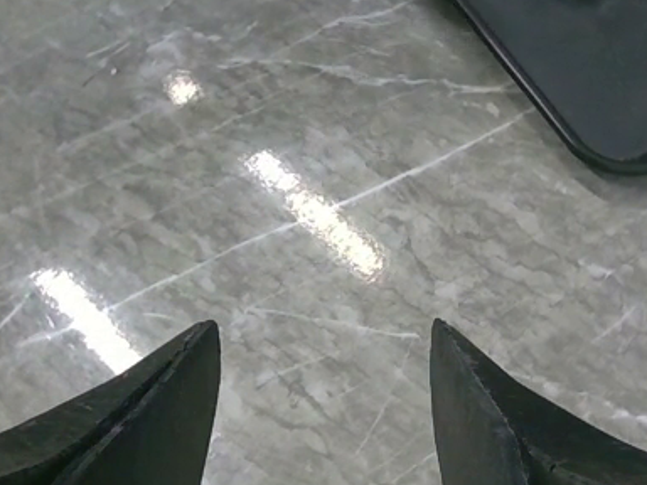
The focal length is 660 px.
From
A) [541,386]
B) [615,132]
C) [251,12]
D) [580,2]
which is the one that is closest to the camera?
[541,386]

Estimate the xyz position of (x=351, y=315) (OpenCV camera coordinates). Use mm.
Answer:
(15, 39, 353)

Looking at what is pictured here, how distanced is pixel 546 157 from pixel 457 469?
0.28m

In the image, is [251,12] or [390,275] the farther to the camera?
[251,12]

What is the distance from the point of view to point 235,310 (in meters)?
0.36

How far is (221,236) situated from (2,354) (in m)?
0.14

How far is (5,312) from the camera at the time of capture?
38.5cm

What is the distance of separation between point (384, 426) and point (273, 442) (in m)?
0.06

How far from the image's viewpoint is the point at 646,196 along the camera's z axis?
0.34 meters

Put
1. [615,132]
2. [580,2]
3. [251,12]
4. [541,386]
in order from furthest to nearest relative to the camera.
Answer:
1. [251,12]
2. [580,2]
3. [615,132]
4. [541,386]

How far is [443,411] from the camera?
0.399 feet

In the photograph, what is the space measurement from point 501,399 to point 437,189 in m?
0.28

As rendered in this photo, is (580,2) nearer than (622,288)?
No

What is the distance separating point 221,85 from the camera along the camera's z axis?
1.313 feet

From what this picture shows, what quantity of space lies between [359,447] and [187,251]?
0.471ft

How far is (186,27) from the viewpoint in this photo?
0.41 m

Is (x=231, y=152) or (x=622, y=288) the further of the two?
(x=231, y=152)

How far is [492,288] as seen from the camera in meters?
0.34

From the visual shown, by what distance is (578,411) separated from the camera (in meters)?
0.32

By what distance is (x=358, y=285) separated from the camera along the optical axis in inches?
14.03

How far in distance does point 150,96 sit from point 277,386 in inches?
7.53

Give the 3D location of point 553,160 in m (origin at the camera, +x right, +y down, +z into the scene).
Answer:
(0.125, -0.044, 0.357)

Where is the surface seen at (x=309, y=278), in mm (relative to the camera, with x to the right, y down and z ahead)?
(-8, 20, 361)
